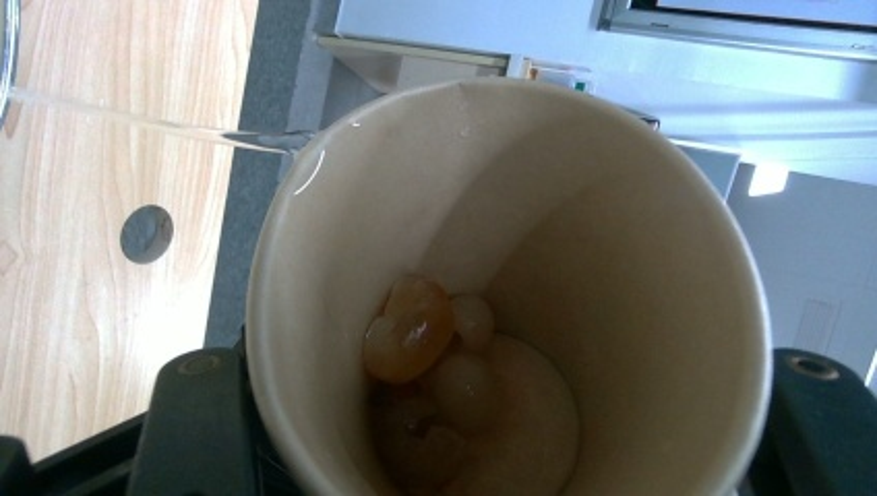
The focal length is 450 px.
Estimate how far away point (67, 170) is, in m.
0.298
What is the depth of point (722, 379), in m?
0.067
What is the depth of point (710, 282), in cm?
7.4
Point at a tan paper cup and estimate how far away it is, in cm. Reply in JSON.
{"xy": [495, 184], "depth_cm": 10.7}
